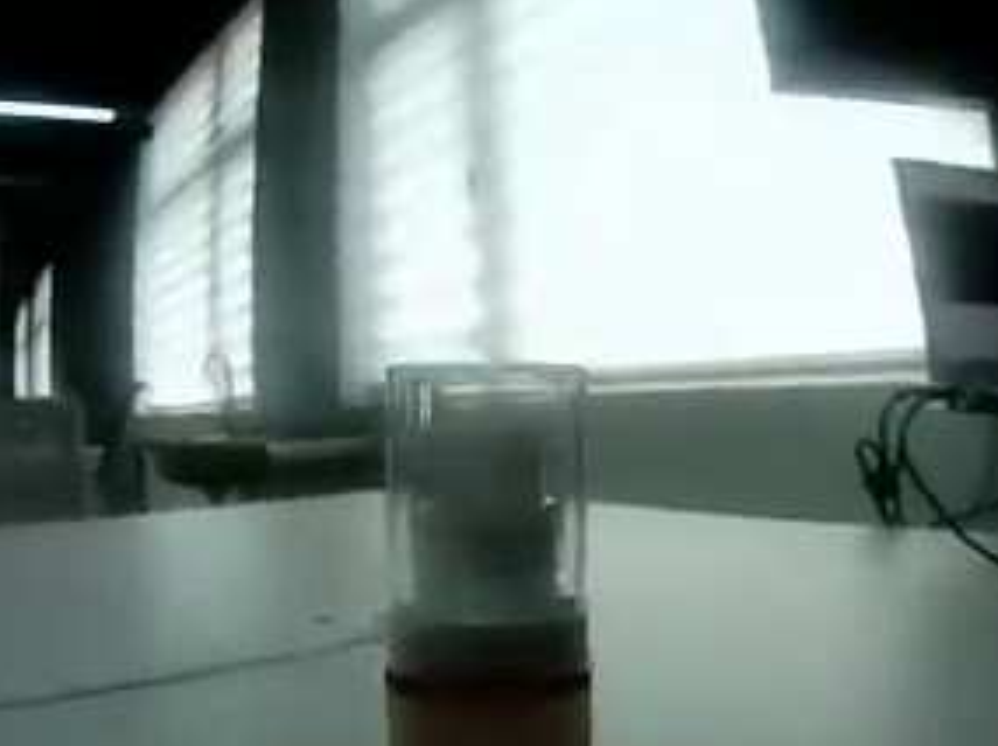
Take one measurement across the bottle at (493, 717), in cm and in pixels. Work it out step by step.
Real size ≈ 2.7 cm
Edges: (390, 717), (590, 717)
Size in the image = 590 - 390 = 200 px
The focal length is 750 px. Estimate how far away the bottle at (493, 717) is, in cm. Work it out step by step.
Depth = focal length × real size / size in the image = 750 × 2.7 / 200 = 10.1 cm
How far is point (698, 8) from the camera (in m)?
1.222
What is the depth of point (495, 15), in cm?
166.8
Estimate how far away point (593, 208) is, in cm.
148.3
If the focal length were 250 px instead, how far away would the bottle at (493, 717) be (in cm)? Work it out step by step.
Depth = focal length × real size / size in the image = 250 × 2.7 / 200 = 3.4 cm
